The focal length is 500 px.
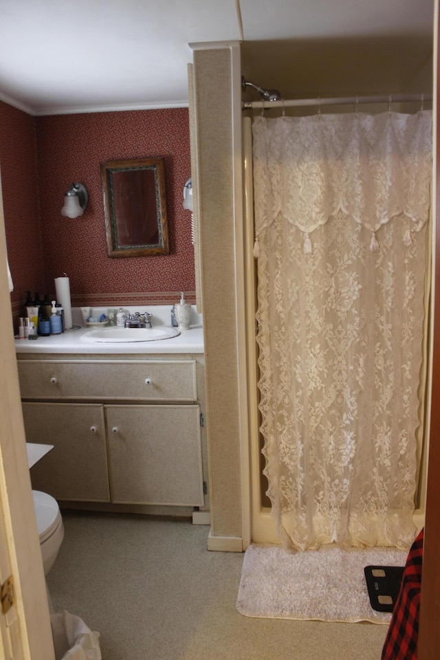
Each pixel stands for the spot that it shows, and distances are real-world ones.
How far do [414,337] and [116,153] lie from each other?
1.95 metres

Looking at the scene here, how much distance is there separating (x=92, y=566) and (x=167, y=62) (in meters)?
2.27

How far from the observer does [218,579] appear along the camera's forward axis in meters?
2.10

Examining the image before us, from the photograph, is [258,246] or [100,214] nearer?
[258,246]

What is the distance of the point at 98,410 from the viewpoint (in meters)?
2.47

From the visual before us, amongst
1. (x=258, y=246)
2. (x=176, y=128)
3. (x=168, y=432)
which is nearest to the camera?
(x=258, y=246)

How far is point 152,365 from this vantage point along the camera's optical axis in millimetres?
2398

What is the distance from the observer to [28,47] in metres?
2.03

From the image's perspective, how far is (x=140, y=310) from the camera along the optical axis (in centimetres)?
301

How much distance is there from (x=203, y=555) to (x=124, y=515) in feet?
1.84

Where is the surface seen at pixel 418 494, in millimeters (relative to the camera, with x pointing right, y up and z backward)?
(892, -740, -2254)

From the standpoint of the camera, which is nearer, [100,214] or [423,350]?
[423,350]

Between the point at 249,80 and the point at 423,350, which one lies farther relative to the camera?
the point at 249,80

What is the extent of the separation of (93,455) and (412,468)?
4.93ft

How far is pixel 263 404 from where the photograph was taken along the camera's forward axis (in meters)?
2.16

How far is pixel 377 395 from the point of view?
83.5 inches

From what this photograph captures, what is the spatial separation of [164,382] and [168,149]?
1.38m

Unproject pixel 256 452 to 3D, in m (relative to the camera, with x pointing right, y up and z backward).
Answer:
(0.16, -0.55, -2.23)

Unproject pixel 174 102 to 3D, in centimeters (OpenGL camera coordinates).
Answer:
(-25, 129, -284)

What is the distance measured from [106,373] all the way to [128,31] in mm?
1470

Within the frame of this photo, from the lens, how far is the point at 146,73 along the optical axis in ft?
7.82

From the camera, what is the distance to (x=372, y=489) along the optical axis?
220cm

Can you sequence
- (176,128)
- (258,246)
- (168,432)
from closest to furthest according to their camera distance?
(258,246), (168,432), (176,128)
